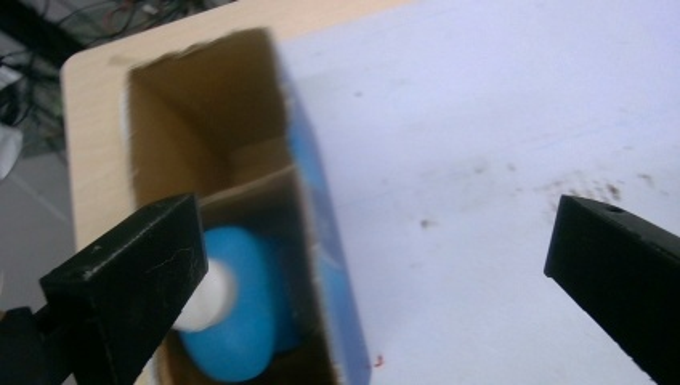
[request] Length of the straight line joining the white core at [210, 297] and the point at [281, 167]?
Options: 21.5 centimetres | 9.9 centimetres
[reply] 21.5 centimetres
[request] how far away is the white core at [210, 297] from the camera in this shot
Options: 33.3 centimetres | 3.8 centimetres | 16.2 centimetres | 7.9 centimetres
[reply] 16.2 centimetres
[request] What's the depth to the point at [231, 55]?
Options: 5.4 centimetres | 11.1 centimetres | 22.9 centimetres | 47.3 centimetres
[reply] 22.9 centimetres
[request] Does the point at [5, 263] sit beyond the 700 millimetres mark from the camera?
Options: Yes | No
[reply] Yes
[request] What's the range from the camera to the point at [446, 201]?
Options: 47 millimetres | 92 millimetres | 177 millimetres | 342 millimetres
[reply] 342 millimetres
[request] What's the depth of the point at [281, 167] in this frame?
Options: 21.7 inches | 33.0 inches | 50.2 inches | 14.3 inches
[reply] 14.3 inches
